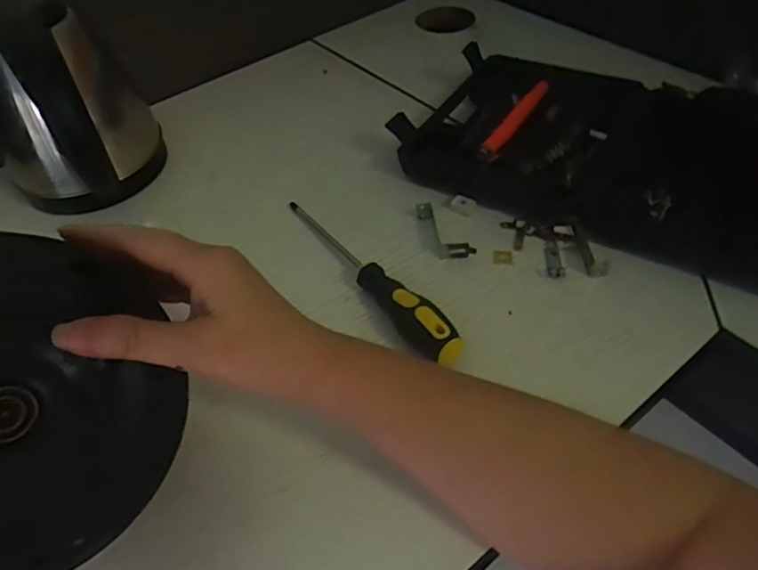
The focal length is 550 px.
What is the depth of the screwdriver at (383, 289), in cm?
43.0
